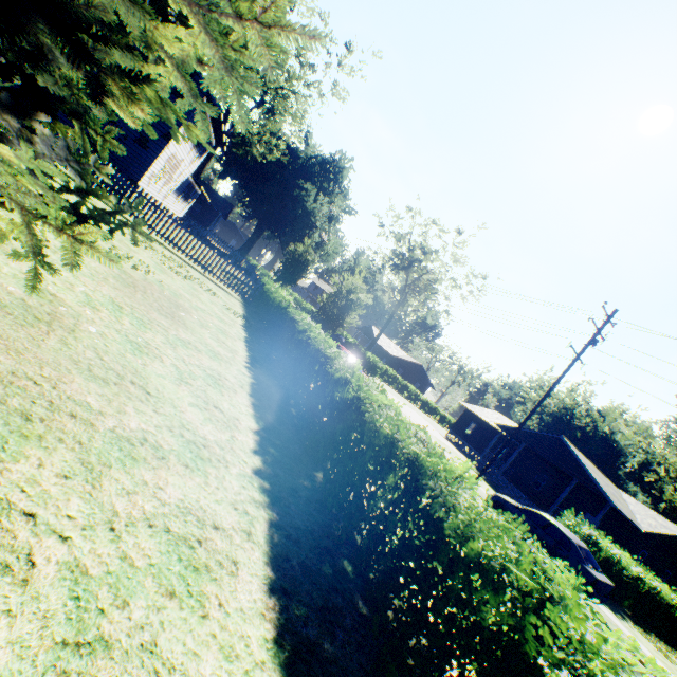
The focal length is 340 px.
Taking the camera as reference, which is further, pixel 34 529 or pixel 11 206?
pixel 11 206

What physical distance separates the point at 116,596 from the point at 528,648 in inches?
112

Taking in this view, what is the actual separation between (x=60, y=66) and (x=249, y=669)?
4.94 m

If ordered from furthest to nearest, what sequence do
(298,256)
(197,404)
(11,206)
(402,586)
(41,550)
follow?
(298,256)
(197,404)
(402,586)
(11,206)
(41,550)

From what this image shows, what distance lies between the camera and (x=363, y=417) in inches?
215

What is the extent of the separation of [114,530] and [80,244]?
2.52m

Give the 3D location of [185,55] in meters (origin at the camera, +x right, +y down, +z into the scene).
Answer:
(-1.22, -2.26, 2.70)

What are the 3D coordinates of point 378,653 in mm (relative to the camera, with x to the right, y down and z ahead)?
(395, 3132, 3369)

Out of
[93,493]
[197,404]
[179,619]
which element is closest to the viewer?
[179,619]

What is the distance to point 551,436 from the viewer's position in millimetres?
28406

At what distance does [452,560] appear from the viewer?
10.4 ft

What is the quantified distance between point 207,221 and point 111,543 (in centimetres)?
4922

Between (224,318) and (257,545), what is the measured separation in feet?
31.4

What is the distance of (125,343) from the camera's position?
5.34 m

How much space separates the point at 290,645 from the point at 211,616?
0.75 meters

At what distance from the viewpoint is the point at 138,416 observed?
3.99m

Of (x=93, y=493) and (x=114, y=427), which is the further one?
(x=114, y=427)

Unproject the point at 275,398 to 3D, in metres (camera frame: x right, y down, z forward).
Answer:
(-1.52, 1.45, 8.20)

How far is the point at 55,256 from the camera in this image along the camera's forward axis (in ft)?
21.0

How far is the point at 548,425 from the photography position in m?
58.8

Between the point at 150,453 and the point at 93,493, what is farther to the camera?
the point at 150,453

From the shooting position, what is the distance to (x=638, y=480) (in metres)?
60.1

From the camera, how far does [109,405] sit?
380 centimetres
